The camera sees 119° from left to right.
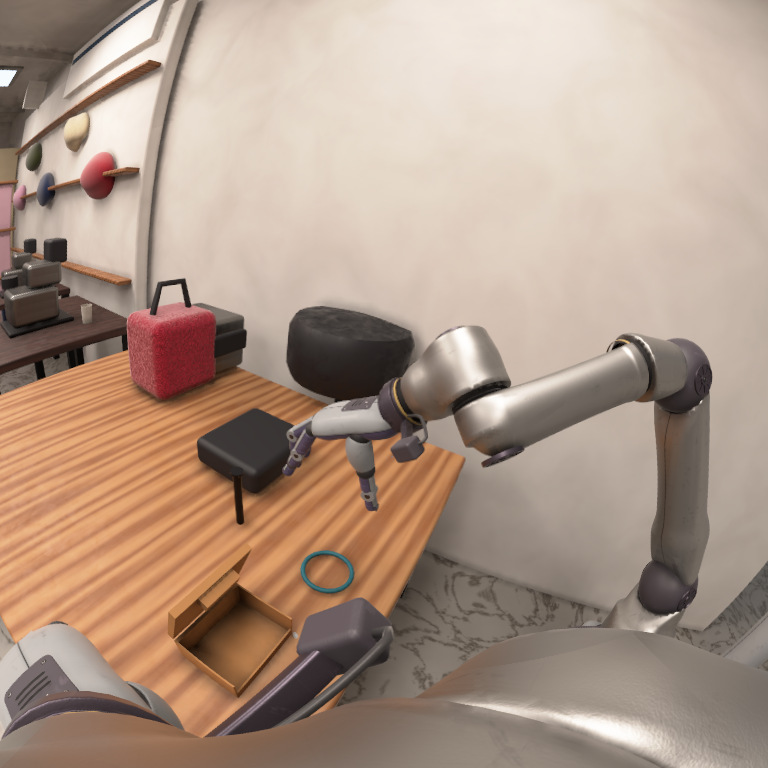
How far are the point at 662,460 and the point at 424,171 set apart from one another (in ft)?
3.86

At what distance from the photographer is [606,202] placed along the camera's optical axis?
950 mm

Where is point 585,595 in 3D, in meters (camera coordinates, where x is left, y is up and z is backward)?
(-0.978, -1.027, -1.402)

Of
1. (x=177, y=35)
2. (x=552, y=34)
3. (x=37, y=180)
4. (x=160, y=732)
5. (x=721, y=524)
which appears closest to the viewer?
(x=160, y=732)

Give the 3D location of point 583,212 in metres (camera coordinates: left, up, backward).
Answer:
(-0.652, 0.560, -0.995)

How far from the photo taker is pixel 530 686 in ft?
0.12

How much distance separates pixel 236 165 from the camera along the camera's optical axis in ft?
4.77

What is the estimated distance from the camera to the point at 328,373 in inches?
46.90

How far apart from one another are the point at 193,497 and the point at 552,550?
1.44 metres

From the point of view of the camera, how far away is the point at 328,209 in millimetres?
1351

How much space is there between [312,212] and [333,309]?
422mm

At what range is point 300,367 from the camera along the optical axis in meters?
1.23

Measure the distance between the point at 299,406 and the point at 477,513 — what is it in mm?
884

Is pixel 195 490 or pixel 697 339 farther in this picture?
pixel 697 339

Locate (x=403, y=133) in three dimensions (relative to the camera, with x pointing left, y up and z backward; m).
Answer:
(-0.071, 0.918, -1.138)

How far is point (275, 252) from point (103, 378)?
903 millimetres

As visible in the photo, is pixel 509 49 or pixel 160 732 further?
pixel 509 49

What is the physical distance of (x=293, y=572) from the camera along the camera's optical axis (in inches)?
25.84

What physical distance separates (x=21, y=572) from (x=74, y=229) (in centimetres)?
299.5

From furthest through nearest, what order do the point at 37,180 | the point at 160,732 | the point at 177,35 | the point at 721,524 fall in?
the point at 37,180 > the point at 177,35 > the point at 721,524 > the point at 160,732

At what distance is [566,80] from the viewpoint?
2.768ft

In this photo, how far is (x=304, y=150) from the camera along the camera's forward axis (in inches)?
51.36
